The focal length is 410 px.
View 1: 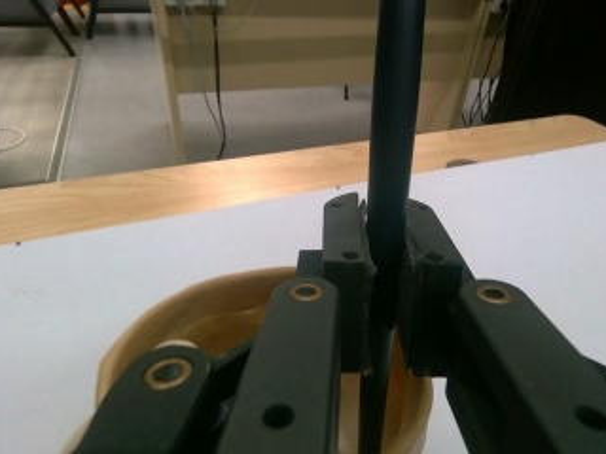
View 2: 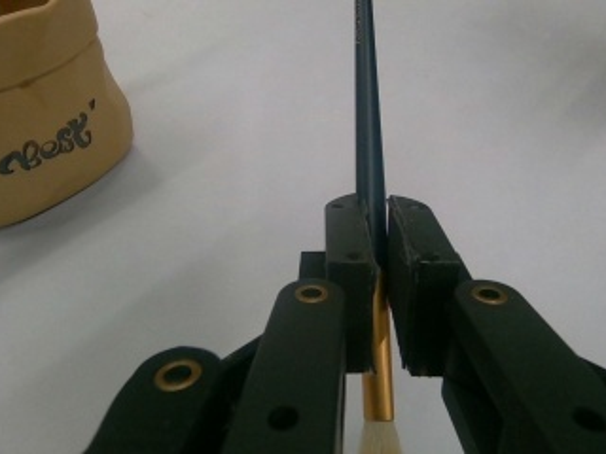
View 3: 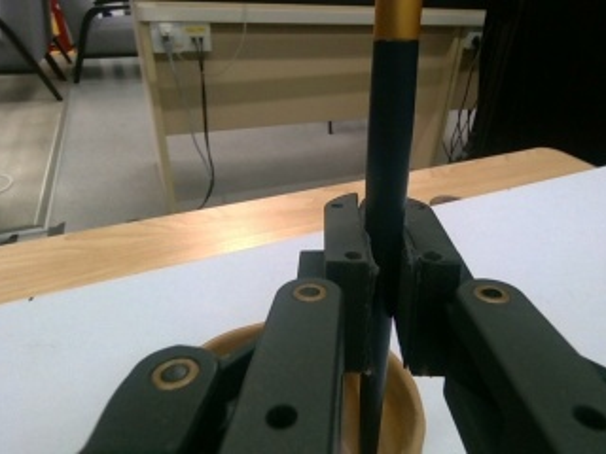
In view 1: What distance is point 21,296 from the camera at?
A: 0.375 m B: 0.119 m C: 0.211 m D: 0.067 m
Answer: C
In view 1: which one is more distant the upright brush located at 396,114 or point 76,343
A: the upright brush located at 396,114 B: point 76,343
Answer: B
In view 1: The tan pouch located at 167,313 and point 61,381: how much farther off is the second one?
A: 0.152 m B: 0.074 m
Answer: B
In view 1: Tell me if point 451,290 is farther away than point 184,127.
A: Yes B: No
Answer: B
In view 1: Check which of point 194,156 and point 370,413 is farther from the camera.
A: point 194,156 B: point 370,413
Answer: A
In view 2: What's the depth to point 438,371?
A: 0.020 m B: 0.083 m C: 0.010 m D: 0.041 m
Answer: B
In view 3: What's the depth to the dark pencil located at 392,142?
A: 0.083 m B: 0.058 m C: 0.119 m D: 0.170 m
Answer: A
